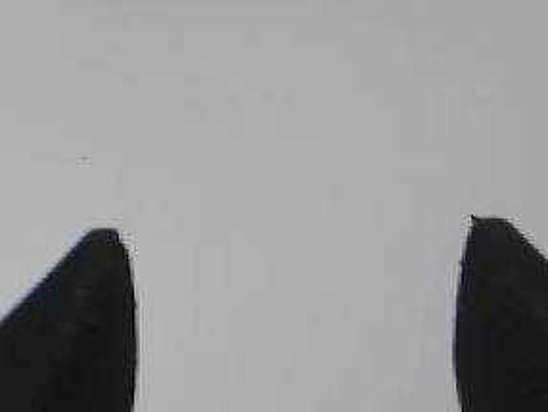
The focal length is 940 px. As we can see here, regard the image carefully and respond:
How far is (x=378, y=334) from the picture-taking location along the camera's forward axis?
14.12 inches

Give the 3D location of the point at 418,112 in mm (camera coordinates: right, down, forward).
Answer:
(64, -41, 413)

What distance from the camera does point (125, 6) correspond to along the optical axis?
45.0cm

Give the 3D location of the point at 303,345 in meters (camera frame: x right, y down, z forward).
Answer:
(0.011, 0.051, 0.357)

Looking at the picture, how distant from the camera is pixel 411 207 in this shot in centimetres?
38.7

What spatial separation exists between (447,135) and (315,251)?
0.269 feet

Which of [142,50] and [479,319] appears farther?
[142,50]

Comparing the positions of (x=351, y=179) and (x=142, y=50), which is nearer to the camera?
(x=351, y=179)

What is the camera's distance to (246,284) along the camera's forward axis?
37.0cm

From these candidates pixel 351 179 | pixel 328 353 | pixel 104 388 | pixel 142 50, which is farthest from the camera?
pixel 142 50

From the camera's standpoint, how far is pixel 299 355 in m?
0.355

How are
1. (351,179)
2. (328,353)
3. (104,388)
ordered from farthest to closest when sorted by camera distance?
(351,179) → (328,353) → (104,388)

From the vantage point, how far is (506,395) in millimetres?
102

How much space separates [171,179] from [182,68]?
0.201 feet

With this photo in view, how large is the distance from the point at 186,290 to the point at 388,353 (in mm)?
80

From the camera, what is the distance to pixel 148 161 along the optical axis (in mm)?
402

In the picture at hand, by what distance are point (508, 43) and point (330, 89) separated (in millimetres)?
89

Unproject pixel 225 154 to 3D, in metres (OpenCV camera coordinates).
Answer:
(-0.021, -0.022, 0.403)

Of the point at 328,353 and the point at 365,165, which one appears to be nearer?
the point at 328,353

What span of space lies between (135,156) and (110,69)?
51mm

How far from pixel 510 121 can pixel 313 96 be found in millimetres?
88

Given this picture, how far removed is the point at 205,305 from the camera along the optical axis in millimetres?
366

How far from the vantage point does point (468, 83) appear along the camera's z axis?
42.2cm
